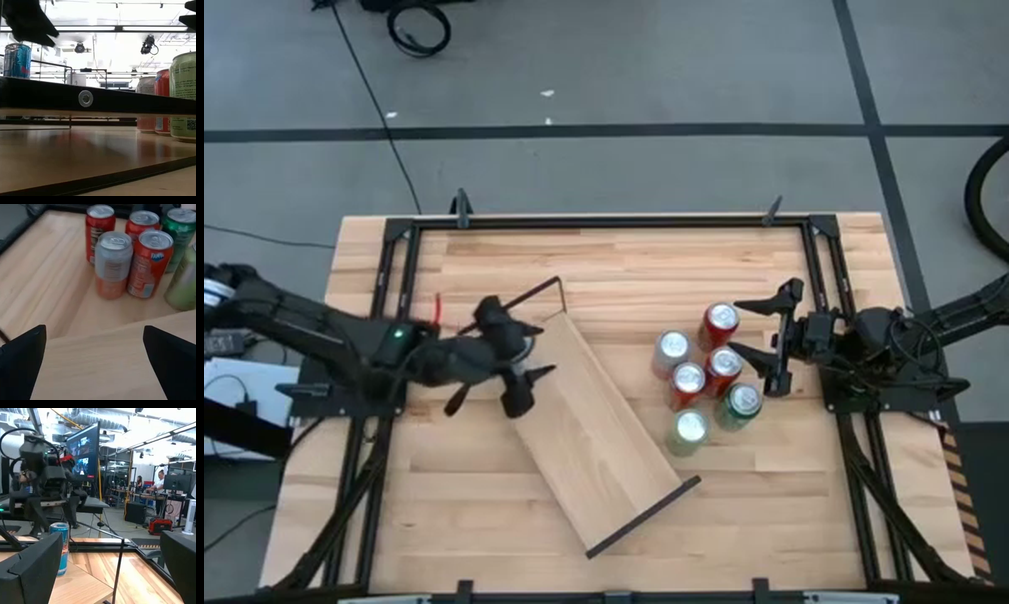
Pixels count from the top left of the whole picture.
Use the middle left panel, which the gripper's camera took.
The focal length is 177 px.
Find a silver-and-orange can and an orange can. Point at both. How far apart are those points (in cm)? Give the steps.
Silver-and-orange can: at (112, 265), depth ≈ 29.9 cm
Orange can: at (148, 257), depth ≈ 28.6 cm
Offset across the image ≈ 5.8 cm
Depth offset = 29.9 − 28.6 = 1.3 cm
Distance = √(offset across the image² + depth offset²) = √(5.8² + 1.3²) = 5.9 cm
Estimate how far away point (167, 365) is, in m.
0.083
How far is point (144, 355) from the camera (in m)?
0.257
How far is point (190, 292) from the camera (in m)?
0.304
